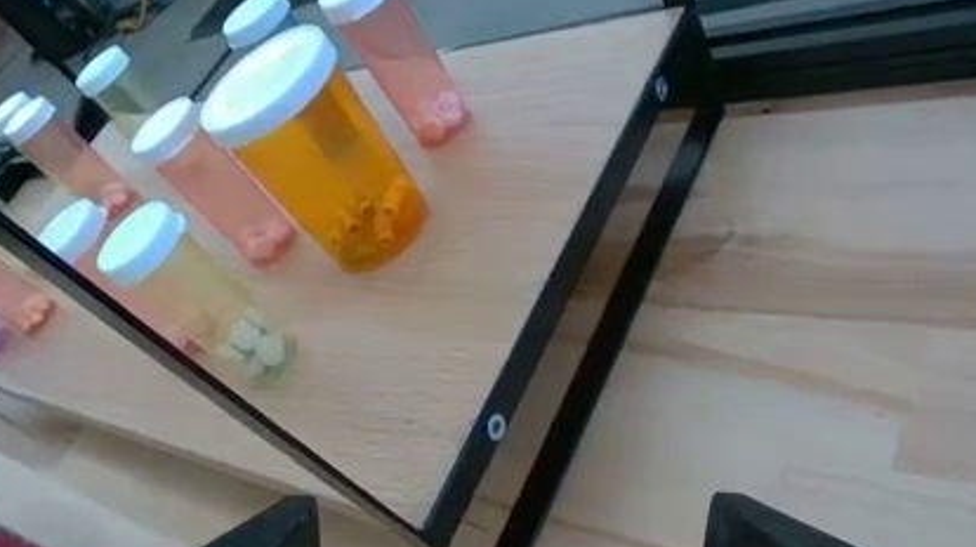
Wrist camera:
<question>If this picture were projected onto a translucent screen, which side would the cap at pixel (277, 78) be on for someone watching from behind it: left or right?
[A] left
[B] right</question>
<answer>B</answer>
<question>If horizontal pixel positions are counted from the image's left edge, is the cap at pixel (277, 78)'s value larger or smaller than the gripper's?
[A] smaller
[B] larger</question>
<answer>A</answer>
